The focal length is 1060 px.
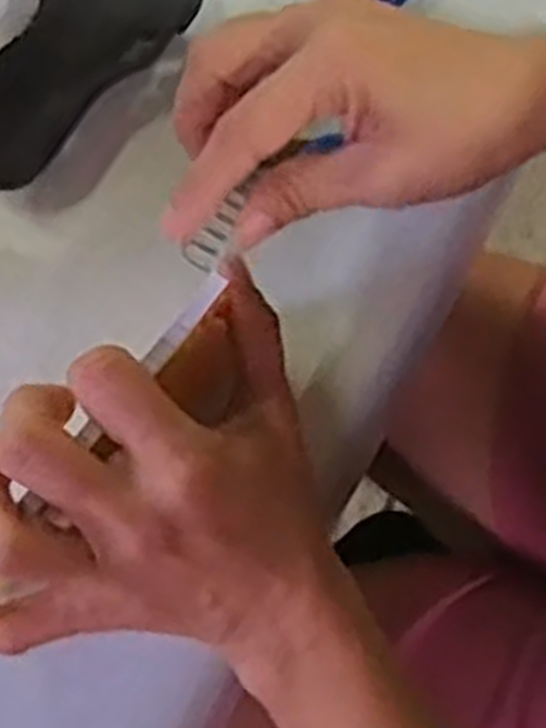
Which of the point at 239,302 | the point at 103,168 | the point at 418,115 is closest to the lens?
the point at 418,115

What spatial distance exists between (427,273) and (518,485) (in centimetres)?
18.3

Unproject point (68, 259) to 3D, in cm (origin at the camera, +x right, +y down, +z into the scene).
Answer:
(-8.0, -4.2, 42.2)

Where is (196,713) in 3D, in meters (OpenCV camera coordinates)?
(-0.027, 0.125, 0.396)

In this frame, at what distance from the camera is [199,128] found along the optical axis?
33.7 cm

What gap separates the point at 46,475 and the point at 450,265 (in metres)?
0.187

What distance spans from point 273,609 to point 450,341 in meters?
0.253

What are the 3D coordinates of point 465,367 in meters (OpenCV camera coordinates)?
(0.104, 0.002, 0.569)

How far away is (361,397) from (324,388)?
0.015 meters

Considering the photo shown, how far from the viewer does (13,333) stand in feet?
1.372

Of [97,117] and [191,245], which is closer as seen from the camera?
[191,245]

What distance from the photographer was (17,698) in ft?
1.281

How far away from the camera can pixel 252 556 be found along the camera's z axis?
0.341 m

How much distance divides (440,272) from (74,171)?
152 mm

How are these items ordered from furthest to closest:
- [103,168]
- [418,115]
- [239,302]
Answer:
[103,168] → [239,302] → [418,115]

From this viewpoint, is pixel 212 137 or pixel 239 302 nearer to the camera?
pixel 212 137

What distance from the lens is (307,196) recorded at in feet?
1.116

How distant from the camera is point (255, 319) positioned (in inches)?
14.29

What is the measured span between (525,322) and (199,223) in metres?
0.268

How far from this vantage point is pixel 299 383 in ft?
1.337

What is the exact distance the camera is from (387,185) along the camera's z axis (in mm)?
332

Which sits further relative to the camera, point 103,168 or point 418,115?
point 103,168

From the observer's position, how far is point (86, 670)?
0.394 meters
